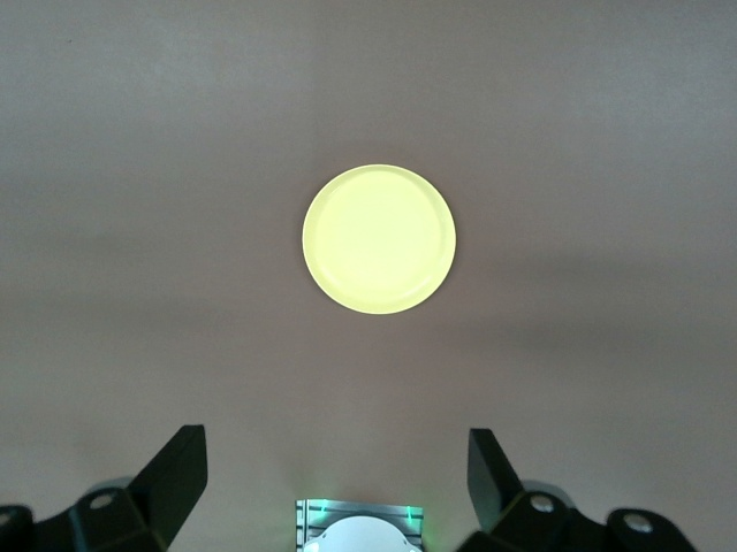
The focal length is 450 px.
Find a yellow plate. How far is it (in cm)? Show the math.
Location: (380, 230)
Endpoints: (303, 239), (455, 239)
Apparent size = 455 − 303 = 152 px
True size ≈ 18.6 cm
Distance from the camera = focal length × true size ÷ apparent size = 450 × 18.6 ÷ 152 = 55.1 cm
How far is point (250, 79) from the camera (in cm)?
50.8
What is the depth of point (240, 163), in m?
0.536
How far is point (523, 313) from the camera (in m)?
0.578
